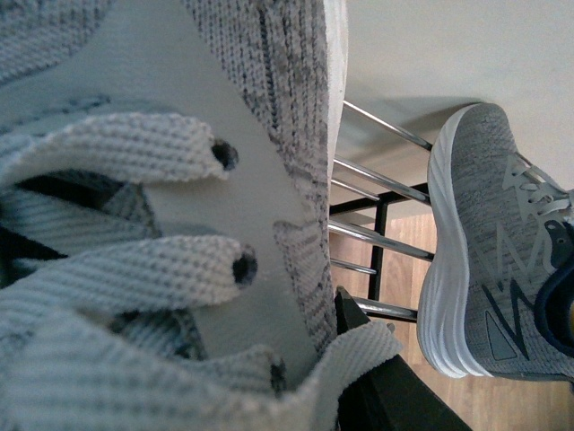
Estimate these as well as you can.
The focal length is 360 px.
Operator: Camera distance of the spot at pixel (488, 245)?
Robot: Approximately 276mm.
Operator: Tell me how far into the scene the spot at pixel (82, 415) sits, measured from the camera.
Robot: About 45mm.
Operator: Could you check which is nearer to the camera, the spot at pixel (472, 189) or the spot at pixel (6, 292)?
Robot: The spot at pixel (6, 292) is closest.
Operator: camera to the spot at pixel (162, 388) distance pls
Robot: Around 46mm.
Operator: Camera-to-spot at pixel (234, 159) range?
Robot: Its depth is about 63mm.
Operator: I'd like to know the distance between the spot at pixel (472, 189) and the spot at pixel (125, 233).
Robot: The distance is about 299mm.
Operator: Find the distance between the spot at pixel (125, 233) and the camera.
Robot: Around 57mm.
